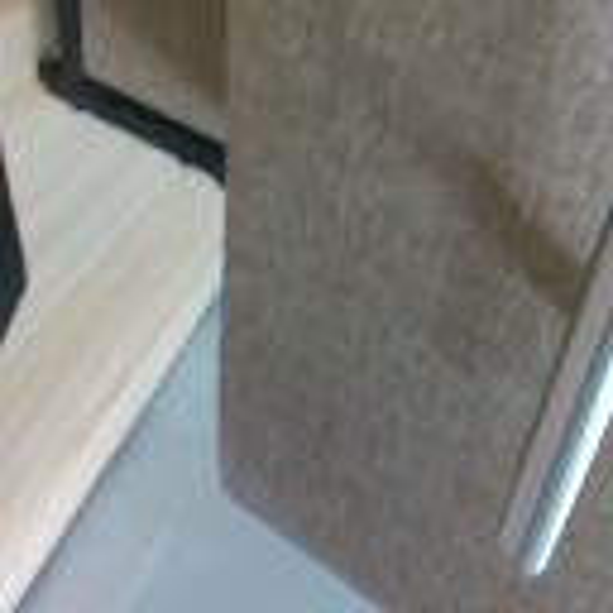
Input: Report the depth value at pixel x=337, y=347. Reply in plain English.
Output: 17.9 centimeters from the camera.
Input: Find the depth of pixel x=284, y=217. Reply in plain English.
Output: It's about 17.2 centimeters away.
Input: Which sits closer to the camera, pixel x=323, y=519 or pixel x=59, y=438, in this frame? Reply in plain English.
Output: Pixel x=323, y=519 is closest.
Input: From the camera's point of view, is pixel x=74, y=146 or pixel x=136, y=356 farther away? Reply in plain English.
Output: Pixel x=136, y=356 is farther.
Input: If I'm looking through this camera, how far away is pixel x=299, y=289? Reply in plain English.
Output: Its depth is about 17.8 centimeters.
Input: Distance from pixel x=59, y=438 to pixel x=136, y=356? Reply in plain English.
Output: Around 12.0 centimeters.
